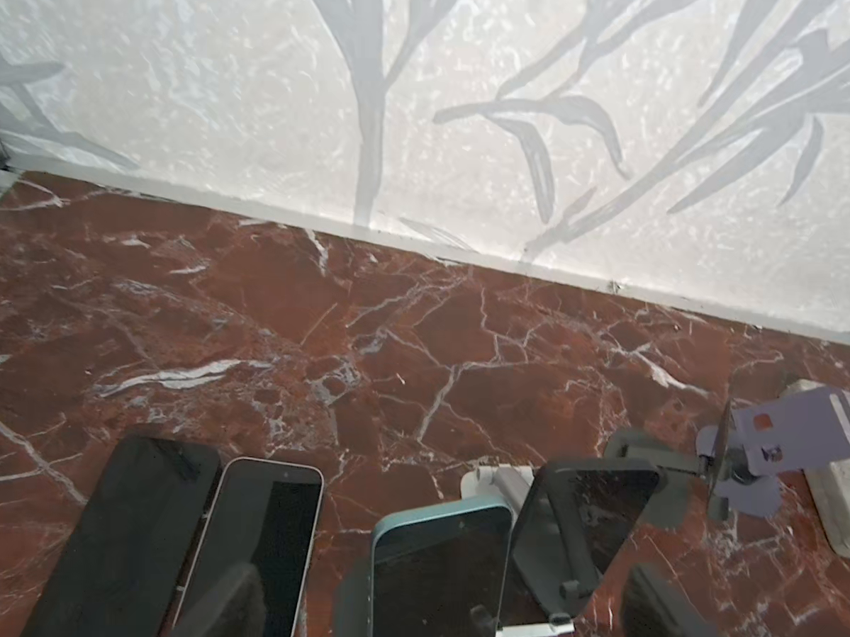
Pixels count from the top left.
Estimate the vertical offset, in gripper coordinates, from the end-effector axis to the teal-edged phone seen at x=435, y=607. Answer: down 5.5 inches
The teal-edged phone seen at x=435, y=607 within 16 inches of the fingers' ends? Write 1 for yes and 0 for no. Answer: 1
